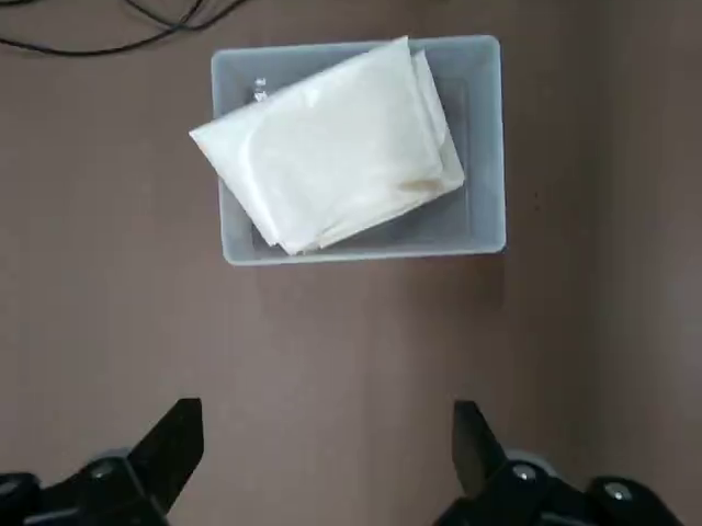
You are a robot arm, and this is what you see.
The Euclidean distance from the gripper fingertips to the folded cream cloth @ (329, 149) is 14.5 in.
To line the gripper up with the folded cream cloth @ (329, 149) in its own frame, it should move 0.9 in to the left and 5.6 in up.
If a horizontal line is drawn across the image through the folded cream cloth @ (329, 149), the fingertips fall below it.
